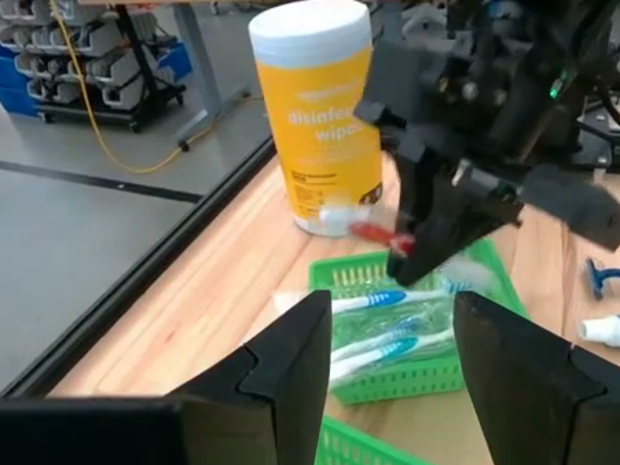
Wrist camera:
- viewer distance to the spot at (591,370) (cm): 6.1
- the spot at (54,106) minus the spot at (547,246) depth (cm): 266.4
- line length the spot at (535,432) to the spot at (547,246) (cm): 39.8
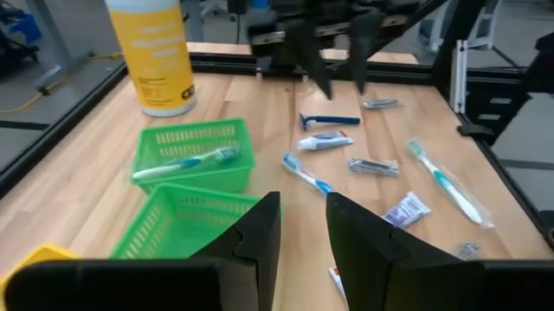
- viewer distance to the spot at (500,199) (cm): 40.1
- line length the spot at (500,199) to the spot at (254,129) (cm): 39.6
